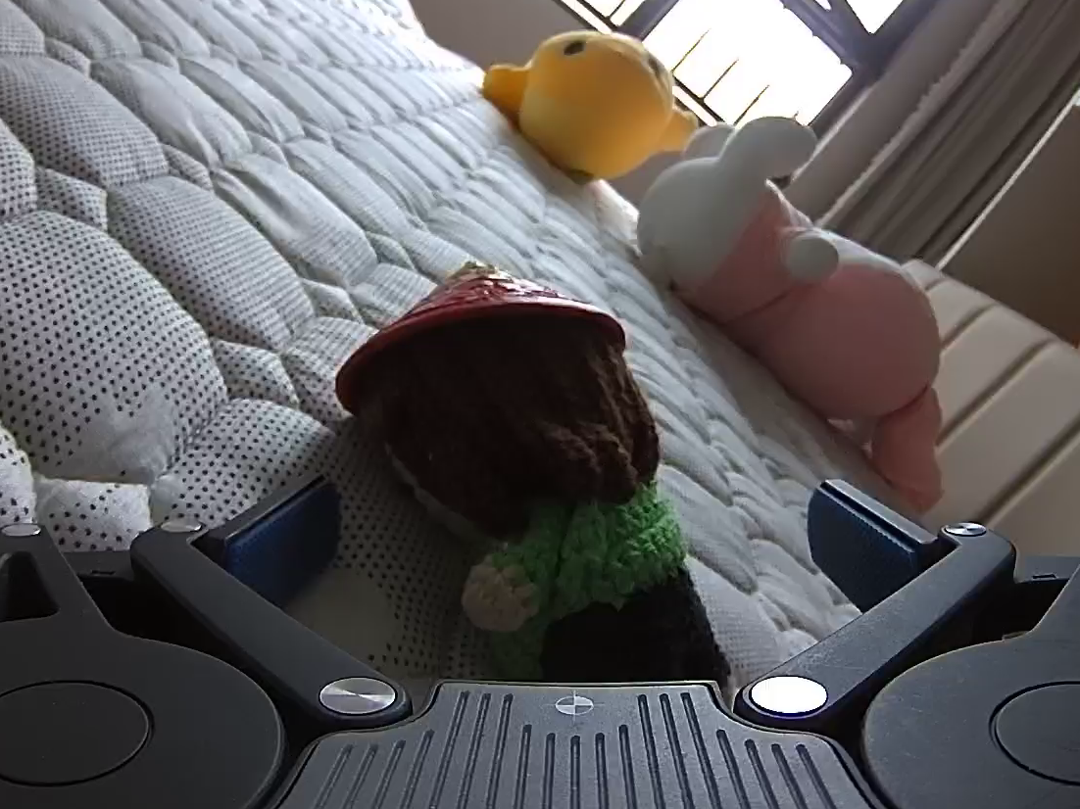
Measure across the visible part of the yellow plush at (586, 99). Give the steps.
Real size: about 20.8 cm
Endpoints: (556, 35), (622, 175)
Size in the image = sqrt((622 - 556)^2 + (175 - 35)^2) = 155 px
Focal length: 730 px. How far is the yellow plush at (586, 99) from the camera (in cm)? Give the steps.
Distance from the camera = focal length * real size / size in the image = 730 * 20.8 / 155 = 98.0 cm
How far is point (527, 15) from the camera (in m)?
2.019
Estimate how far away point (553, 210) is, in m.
0.666
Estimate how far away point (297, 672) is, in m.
0.066
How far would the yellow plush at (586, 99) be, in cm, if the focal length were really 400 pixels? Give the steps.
Distance from the camera = focal length * real size / size in the image = 400 * 20.8 / 155 = 53.7 cm
